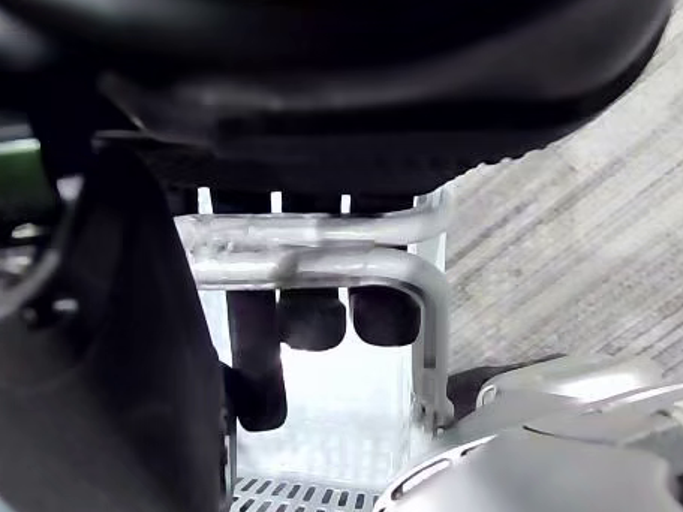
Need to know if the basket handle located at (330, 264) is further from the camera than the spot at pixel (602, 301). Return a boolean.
false
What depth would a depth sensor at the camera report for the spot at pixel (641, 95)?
57.7cm
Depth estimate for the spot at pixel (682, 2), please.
56.8cm
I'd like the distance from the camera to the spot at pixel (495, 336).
61.9cm
